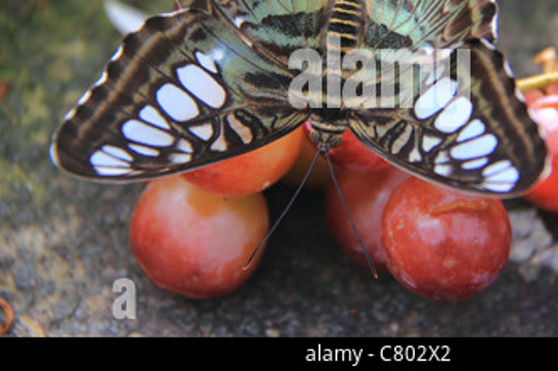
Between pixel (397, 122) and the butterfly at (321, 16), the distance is 0.026m.
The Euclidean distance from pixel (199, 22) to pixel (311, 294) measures 0.052m.
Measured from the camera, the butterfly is 0.204m away.
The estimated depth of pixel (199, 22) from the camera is 0.193m.
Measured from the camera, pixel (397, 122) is 0.190m away.
